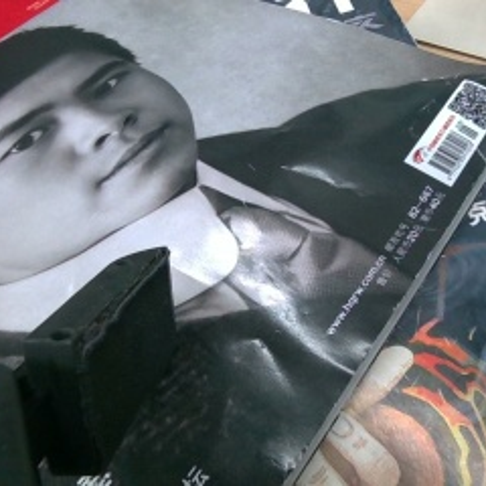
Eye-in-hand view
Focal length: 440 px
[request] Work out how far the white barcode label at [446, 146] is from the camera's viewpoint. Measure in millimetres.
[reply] ~119 millimetres
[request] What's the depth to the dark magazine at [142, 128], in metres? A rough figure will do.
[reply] ~0.14 metres
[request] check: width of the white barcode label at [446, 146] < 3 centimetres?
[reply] Yes
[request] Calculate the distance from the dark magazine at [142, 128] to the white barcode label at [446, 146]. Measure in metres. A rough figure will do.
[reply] ~0.09 metres
